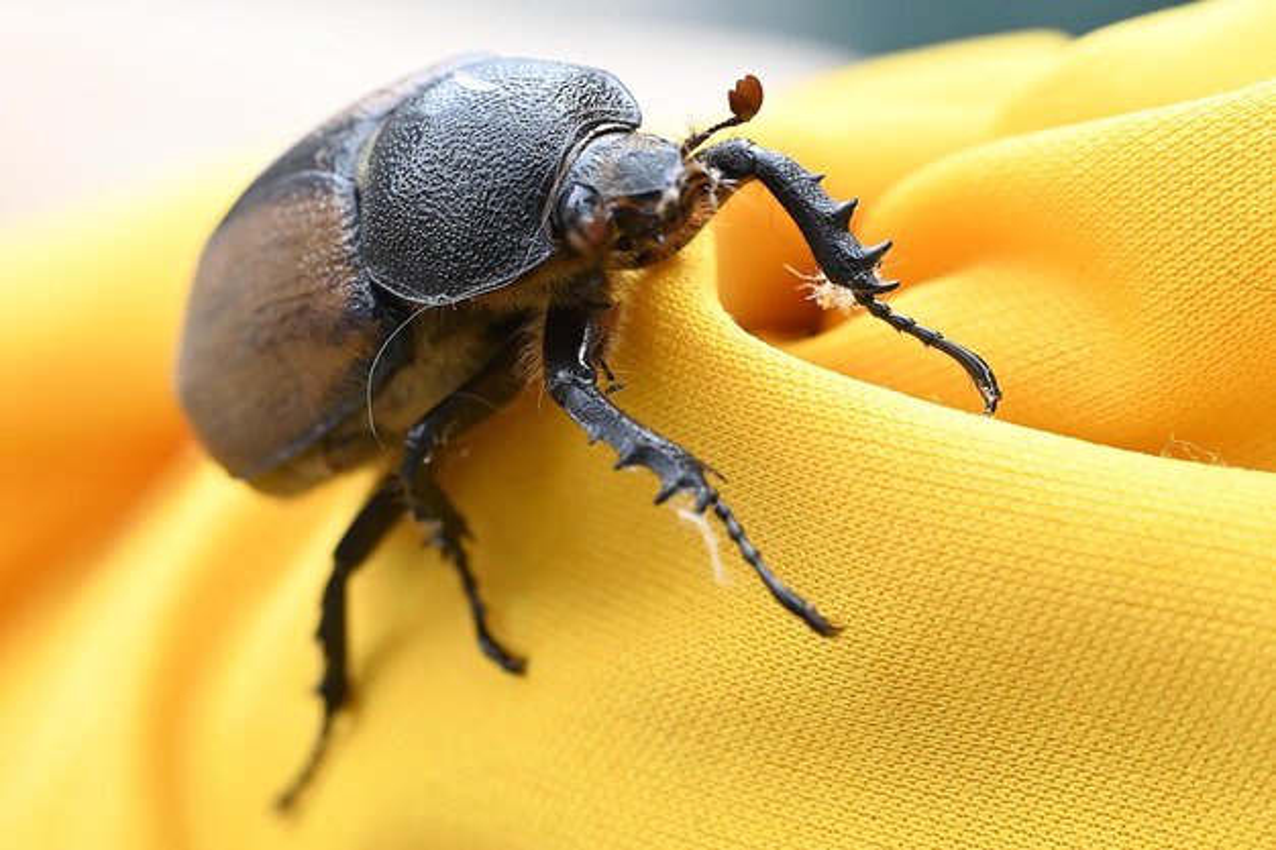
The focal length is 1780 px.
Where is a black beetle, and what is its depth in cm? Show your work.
Location: (459, 296)
Edge pixels: (184, 406), (802, 168)
Size in pixels = sqrt((802 - 184)^2 + (406 - 168)^2) = 662 px
Actual size ≈ 3.2 cm
Distance = focal length * actual size / size in pixels = 1780 * 3.2 / 662 = 8.6 cm
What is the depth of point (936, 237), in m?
0.088
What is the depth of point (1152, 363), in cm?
7.7
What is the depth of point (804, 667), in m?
0.078
